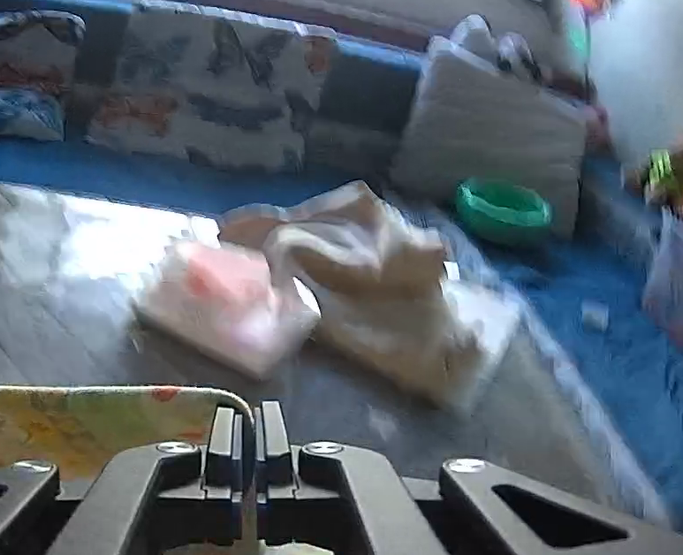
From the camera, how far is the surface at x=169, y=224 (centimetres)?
63.7 cm
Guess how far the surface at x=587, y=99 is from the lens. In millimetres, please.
2378 mm
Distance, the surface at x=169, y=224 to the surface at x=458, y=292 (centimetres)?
29.2 cm
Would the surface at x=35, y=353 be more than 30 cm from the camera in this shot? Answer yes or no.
Yes
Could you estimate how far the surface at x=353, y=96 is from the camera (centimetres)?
196.7 cm
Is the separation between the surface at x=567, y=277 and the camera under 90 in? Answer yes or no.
Yes
